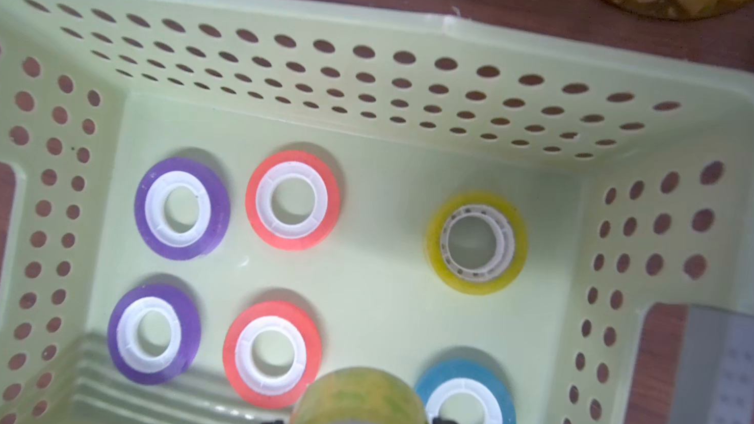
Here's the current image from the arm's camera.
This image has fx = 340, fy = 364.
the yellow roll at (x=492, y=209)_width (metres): 0.05
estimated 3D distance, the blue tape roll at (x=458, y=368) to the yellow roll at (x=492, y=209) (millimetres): 83
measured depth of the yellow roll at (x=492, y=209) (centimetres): 18
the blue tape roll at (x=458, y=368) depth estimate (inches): 7
